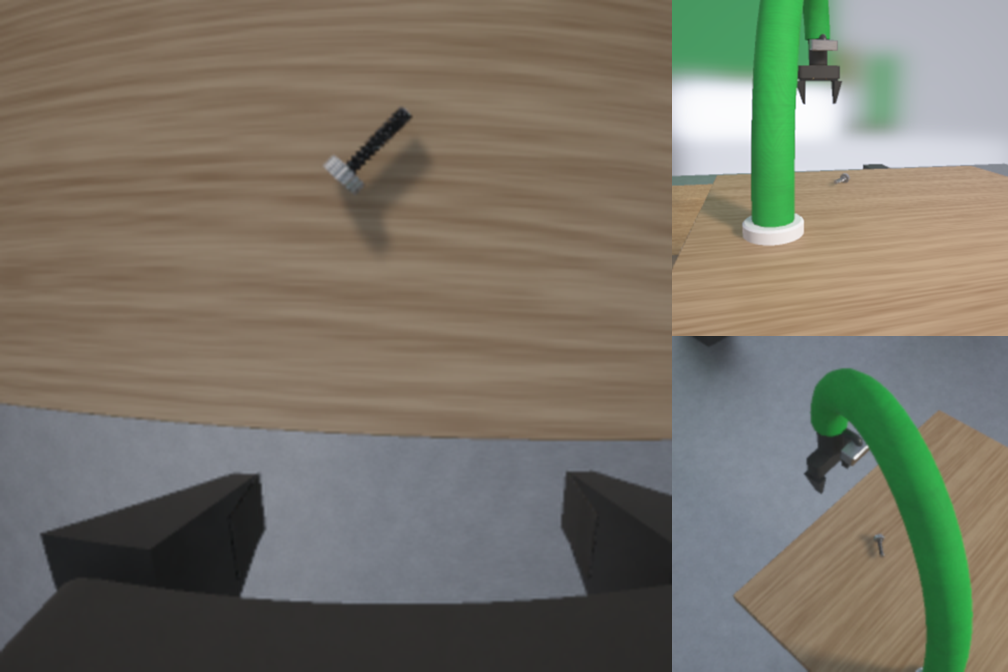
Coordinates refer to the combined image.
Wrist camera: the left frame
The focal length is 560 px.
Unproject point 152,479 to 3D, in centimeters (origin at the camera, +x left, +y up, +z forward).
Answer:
(49.4, -37.5, 140.8)

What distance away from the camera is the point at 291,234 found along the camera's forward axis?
31.6 centimetres

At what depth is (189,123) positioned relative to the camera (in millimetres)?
315

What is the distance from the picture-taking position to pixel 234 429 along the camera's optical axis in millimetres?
1342

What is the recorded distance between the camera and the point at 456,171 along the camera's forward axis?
29.5 cm

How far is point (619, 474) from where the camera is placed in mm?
1203

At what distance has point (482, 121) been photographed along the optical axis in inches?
11.33

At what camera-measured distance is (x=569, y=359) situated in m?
0.300

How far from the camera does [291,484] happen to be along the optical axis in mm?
1341

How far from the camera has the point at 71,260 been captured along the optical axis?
342 millimetres

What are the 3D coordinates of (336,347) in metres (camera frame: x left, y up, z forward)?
(0.000, -0.007, 0.321)

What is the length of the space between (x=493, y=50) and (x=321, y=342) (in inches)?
7.68

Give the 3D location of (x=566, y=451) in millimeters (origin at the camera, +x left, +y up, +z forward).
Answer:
(-536, -273, 1216)

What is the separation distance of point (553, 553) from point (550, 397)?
1.160 metres
